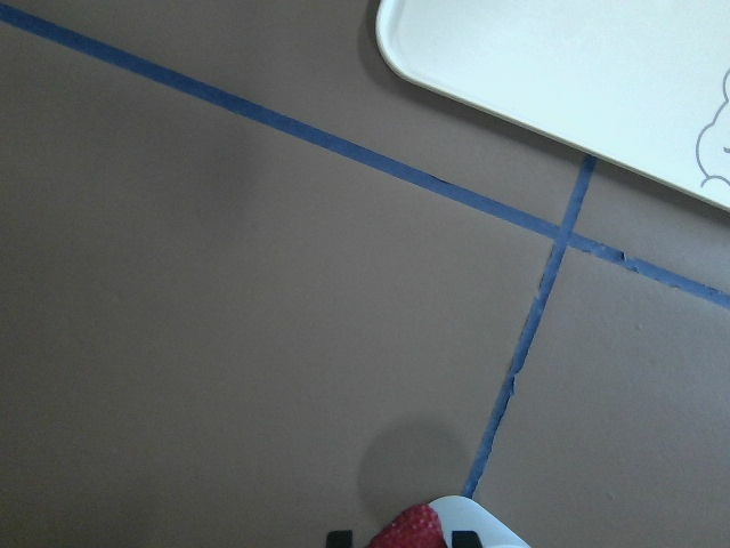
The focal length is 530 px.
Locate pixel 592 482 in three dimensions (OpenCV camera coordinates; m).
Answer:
(0.166, 0.150, 0.386)

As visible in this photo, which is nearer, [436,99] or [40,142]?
[40,142]

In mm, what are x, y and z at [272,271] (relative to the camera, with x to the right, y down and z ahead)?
(-59, -4, 336)

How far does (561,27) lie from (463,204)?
0.139 meters

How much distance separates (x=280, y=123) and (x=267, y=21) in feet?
0.204

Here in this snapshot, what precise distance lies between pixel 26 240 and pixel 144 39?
0.449 ft

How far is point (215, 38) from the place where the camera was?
0.321 metres

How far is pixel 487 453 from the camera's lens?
0.371 m

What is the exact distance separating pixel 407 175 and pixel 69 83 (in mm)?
210

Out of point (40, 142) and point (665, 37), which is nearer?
point (40, 142)

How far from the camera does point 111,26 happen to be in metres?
0.310

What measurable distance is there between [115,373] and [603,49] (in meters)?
0.387

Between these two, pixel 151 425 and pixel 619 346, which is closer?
pixel 151 425

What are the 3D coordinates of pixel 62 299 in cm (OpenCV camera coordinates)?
(-18.0, 1.3, 31.5)

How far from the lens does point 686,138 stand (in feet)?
1.253

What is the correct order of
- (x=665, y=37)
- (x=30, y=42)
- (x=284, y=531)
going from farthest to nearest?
(x=665, y=37) > (x=284, y=531) > (x=30, y=42)

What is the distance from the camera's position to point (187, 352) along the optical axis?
1.083 feet

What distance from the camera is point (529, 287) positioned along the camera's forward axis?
1.208ft

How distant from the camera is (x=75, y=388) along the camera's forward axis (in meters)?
0.319

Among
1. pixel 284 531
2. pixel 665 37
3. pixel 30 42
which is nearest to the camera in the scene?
pixel 30 42

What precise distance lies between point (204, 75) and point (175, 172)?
6.1 centimetres

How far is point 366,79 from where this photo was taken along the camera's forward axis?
33.9cm

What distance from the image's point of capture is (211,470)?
33.7 cm
